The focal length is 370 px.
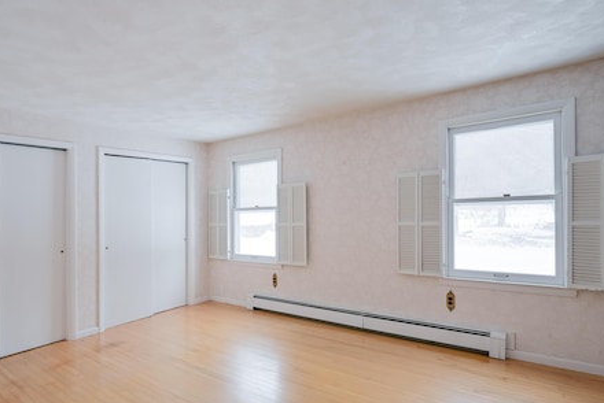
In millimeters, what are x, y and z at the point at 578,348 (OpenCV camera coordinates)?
(2303, 1256, 3378)

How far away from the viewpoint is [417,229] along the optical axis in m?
4.04

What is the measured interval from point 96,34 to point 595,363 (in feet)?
15.0

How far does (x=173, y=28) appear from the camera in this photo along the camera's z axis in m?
2.32

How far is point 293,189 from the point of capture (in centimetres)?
497

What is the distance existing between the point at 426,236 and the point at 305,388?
1997 mm

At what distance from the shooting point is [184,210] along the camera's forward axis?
18.2 feet

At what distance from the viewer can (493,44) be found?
2.91 meters

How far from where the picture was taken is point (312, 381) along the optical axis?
121 inches

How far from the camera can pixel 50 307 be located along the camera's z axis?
12.6 feet

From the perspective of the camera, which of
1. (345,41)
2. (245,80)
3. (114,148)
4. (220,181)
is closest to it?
(345,41)

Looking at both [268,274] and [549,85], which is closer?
[549,85]

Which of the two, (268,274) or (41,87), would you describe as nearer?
(41,87)

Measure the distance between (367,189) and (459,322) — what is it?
1685mm

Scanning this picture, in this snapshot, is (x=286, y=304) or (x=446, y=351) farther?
(x=286, y=304)

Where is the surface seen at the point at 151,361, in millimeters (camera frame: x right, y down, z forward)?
(-1466, 1554, 3383)

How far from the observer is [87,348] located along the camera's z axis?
369cm

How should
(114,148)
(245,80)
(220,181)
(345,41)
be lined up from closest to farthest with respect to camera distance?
1. (345,41)
2. (245,80)
3. (114,148)
4. (220,181)

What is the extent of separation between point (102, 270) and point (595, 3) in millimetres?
4994

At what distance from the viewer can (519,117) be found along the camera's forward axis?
3.69 metres

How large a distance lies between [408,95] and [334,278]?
2.27 meters

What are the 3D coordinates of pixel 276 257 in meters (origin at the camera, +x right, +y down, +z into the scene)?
(-0.39, 0.79, 5.21)

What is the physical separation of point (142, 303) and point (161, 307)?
0.37m
